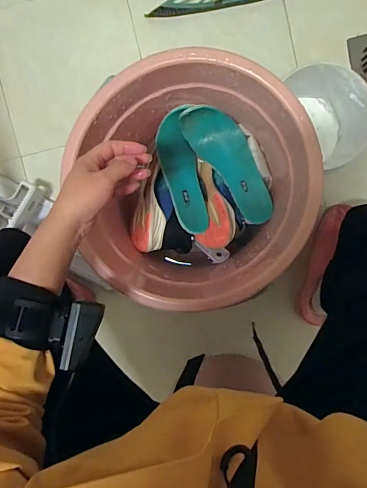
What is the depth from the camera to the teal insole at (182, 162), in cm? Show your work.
Edges: (176, 107), (193, 234)
Physical size across the line of sight ≈ 21.3 cm
Size in pixels = sqrt((193 - 176)^2 + (234 - 107)^2) = 128 px
Focal length ≈ 380 px
Depth = focal length * physical size / size in pixels = 380 * 21.3 / 128 = 63.2 cm
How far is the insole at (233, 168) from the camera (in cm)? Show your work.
Edges: (189, 108), (270, 218)
Physical size across the line of sight ≈ 22.9 cm
Size in pixels = sqrt((270 - 189)^2 + (218 - 108)^2) = 137 px
Depth = focal length * physical size / size in pixels = 380 * 22.9 / 137 = 63.5 cm
